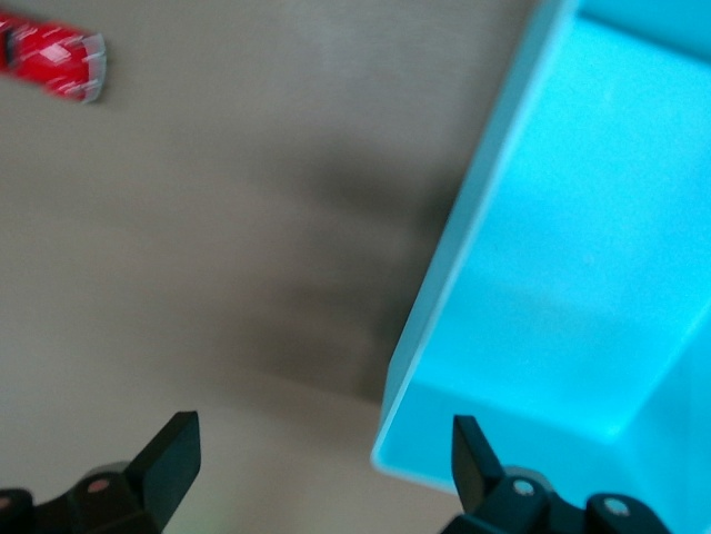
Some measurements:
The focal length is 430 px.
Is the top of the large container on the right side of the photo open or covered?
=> Open
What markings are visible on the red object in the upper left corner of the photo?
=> The red object has pale, whitish streaks and patches on its surface.
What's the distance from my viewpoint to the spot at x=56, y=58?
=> 290 mm
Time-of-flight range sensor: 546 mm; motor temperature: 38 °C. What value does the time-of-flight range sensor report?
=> 546 mm
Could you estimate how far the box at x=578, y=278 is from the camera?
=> 332 mm
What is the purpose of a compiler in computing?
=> A compiler translates source code written in a programming language into another form, such as machine code, that a computer can execute.
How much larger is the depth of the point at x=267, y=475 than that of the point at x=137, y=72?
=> 134 mm
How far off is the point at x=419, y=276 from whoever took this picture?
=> 342 mm
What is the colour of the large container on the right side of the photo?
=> The container is bright blue.
